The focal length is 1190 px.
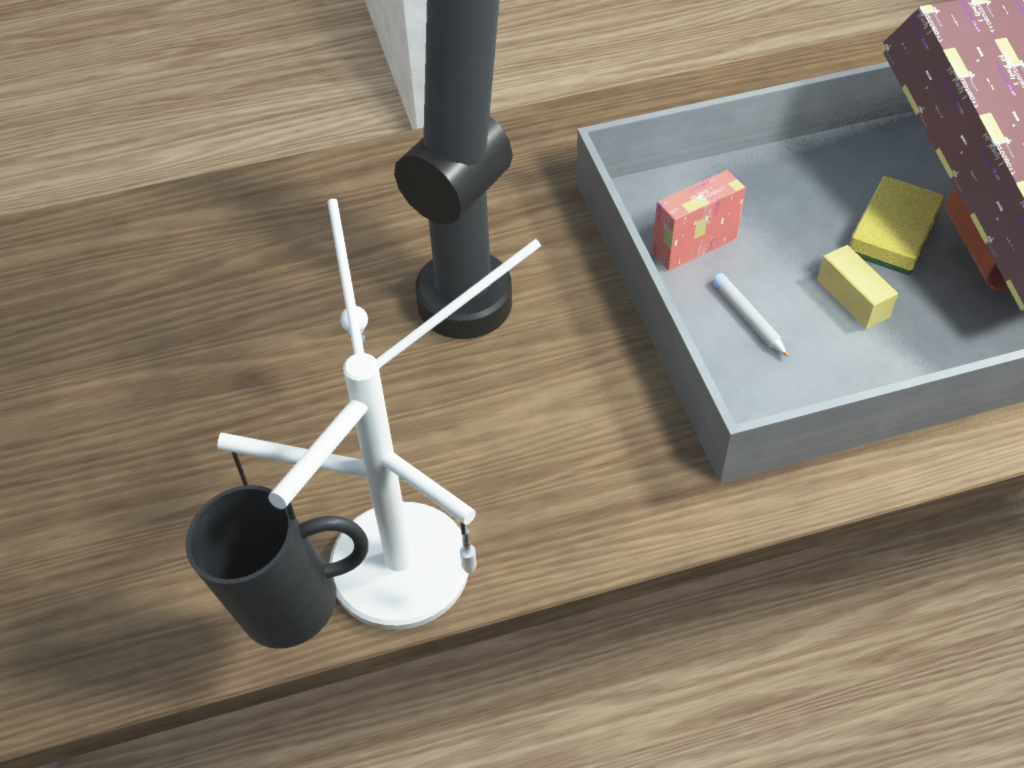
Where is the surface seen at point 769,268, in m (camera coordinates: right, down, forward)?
(0.258, -0.116, 1.193)

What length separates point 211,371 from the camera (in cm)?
113.3

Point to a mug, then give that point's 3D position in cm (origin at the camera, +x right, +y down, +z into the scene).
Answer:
[286, 583], at (-14.4, 12.8, 76.3)

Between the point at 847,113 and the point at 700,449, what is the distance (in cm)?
47.2

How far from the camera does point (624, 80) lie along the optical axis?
98.31 inches

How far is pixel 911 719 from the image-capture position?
1.646 metres

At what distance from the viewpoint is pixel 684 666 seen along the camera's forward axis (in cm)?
170.1

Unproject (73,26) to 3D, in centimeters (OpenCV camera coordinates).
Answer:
(-97.7, -79.6, 265.5)

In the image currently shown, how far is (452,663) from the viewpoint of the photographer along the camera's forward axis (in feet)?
5.615

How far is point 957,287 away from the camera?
1.172 meters

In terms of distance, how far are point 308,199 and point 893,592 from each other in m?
1.053

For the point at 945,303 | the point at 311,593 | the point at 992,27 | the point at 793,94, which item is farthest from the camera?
the point at 793,94

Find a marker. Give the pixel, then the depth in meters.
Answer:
(749, 313), 1.141 meters

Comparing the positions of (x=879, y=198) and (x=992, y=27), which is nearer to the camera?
(x=992, y=27)

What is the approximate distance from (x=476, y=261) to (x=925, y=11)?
45.6 cm

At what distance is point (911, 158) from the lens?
50.63 inches

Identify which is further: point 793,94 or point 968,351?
point 793,94

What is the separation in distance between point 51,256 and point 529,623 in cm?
63.8

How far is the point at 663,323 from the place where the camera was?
1.092 metres
